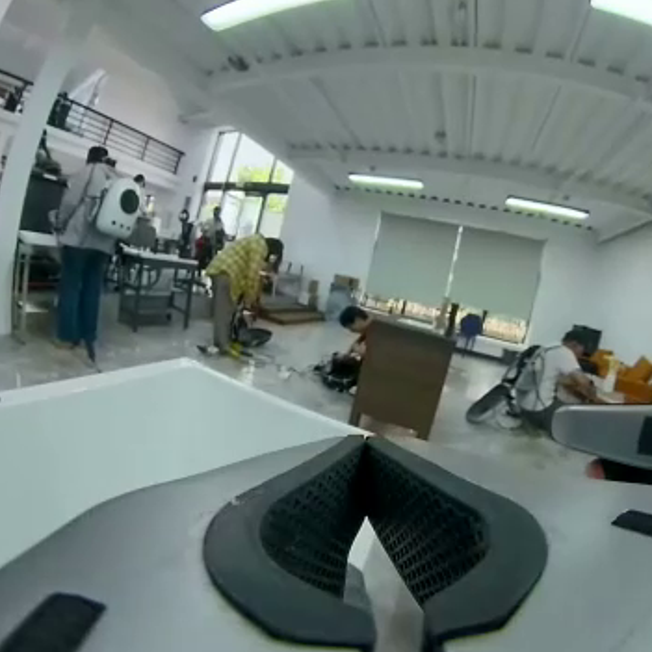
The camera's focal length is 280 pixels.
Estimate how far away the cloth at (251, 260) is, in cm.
238.5
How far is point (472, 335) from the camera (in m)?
5.016
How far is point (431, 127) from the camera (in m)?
2.988
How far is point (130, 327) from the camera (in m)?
2.351
